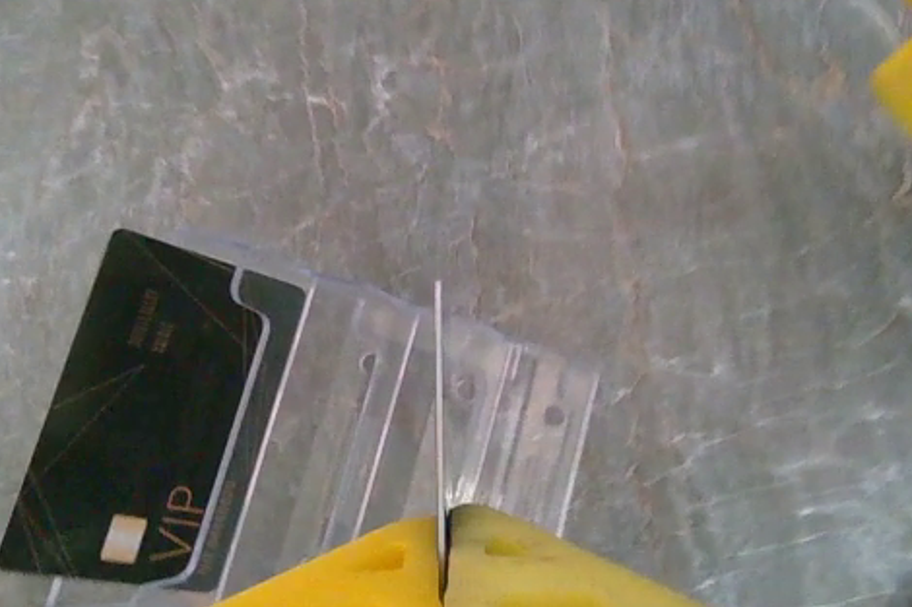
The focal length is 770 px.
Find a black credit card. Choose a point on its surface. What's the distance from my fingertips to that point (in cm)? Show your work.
Where the fingertips would meet: pixel (458, 550), depth ≈ 9.4 cm
Black credit card: pixel (144, 415), depth ≈ 19.3 cm
Ahead = object depth - fingertip depth = 19.3 - 9.4 = 9.9 cm
Right of the fingertips ≈ -7.8 cm
Down from the fingertips ≈ 0.3 cm
Distance = √(ahead² + right² + down²) = √(9.9² + (-7.8)² + 0.3²) = 12.6 cm
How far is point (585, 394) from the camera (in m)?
0.254
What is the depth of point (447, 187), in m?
0.289
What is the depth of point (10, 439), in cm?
32.0
